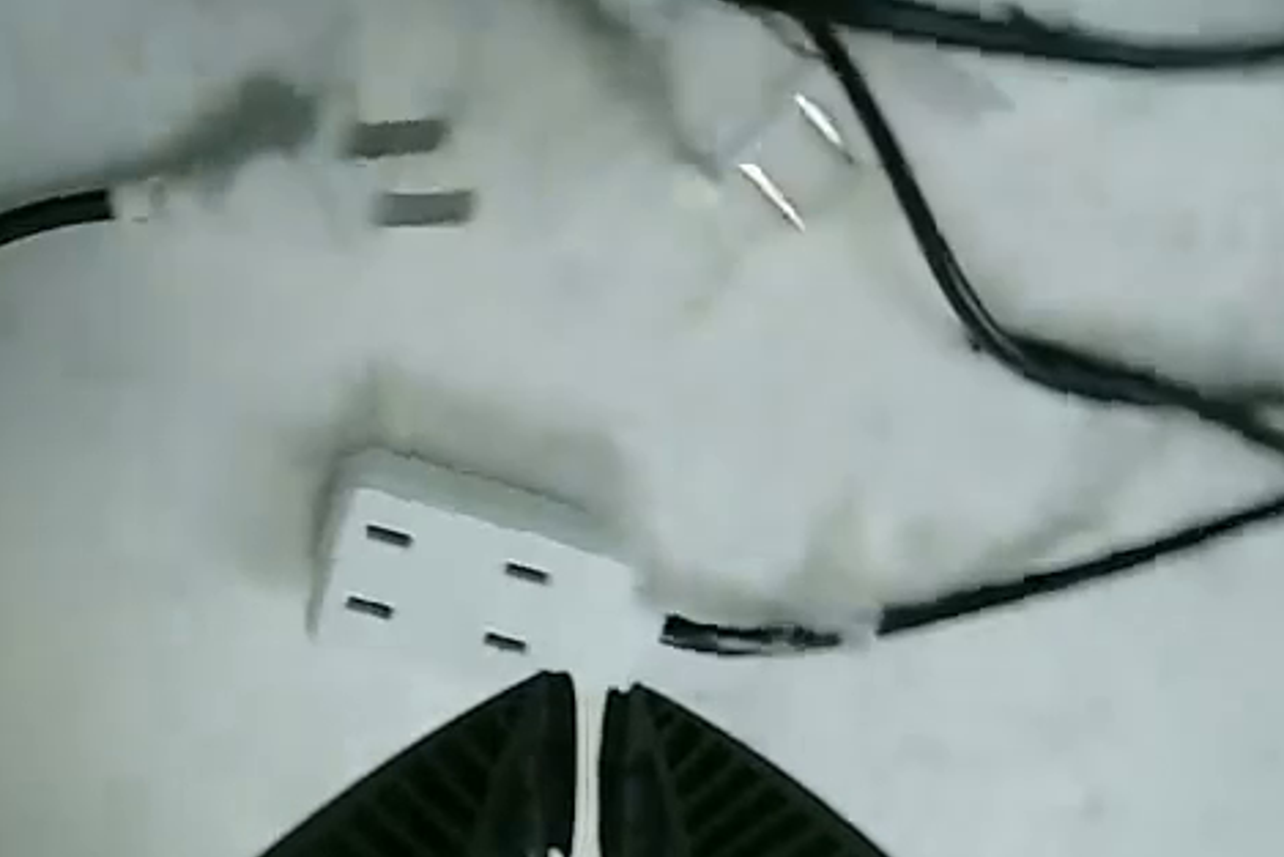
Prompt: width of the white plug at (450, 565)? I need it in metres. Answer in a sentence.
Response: Edge to edge, the white plug at (450, 565) spans 0.030 m.

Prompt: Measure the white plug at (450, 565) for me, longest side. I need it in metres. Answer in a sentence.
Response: Lengthwise, the white plug at (450, 565) comes in at around 0.053 m.

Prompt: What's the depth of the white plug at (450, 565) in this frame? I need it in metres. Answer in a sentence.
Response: From the look of it, the white plug at (450, 565) is 0.205 m from the camera.

